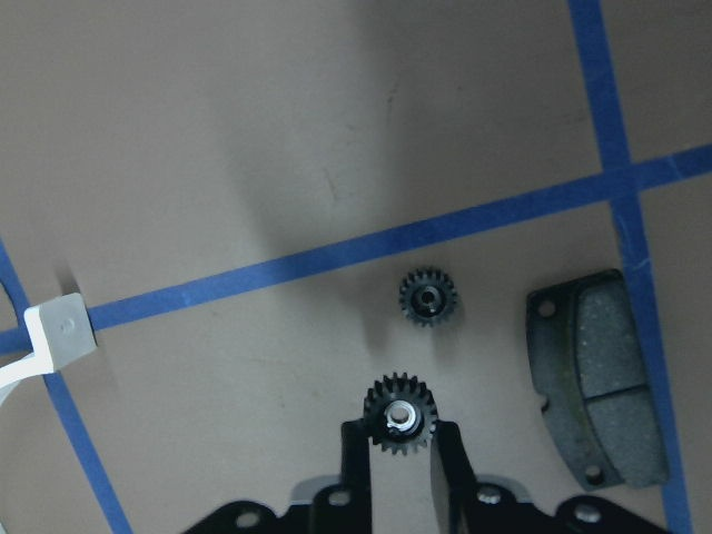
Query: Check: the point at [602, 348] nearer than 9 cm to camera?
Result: No
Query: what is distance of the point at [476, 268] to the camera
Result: Somewhere near 19.7 cm.
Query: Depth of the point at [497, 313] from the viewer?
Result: 20.1 cm, roughly.
